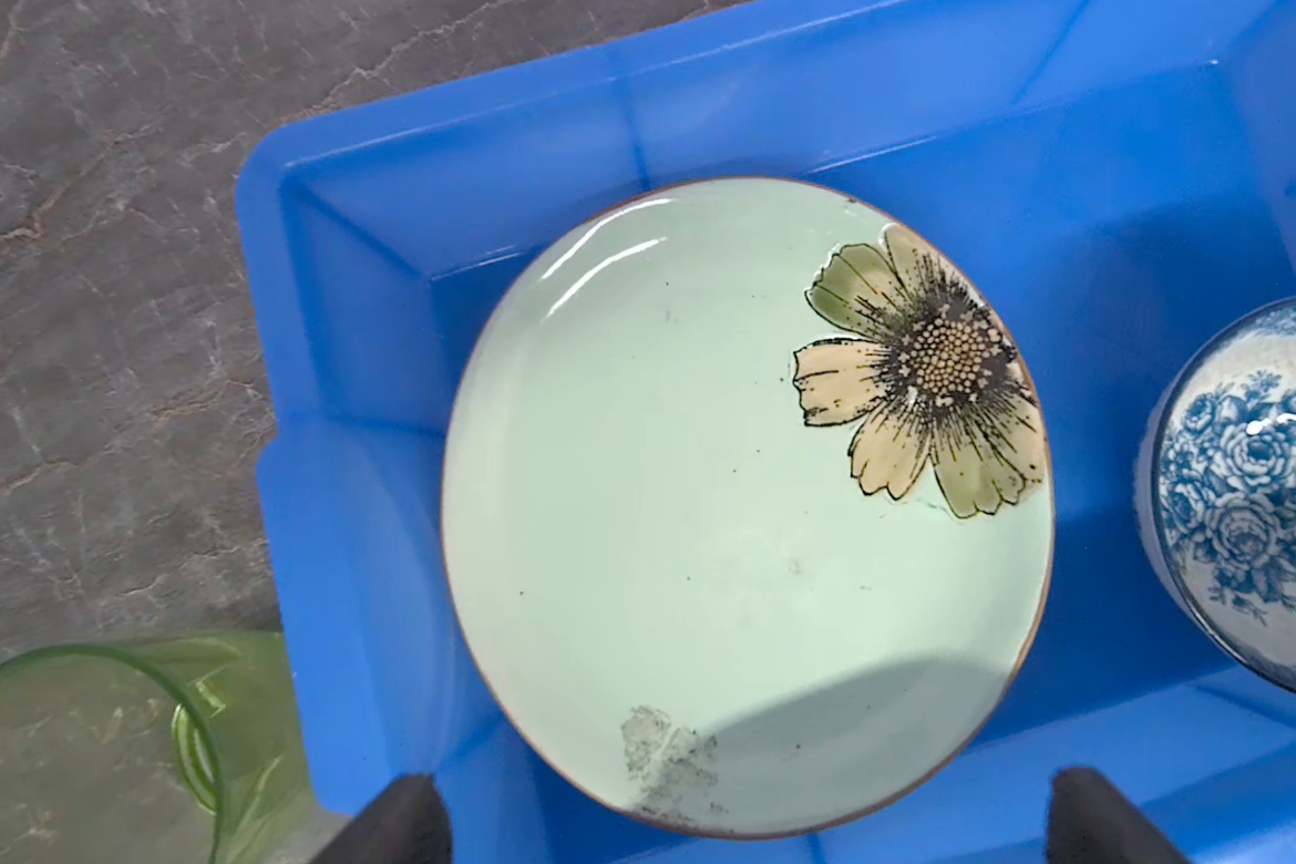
Which way should the green tumbler seen at x=43, y=823 slide to get closer to the centre of the photo, right or left?

Right.

Which way should the gripper drift, right or left, to steer clear of the green tumbler seen at x=43, y=823?

Right.

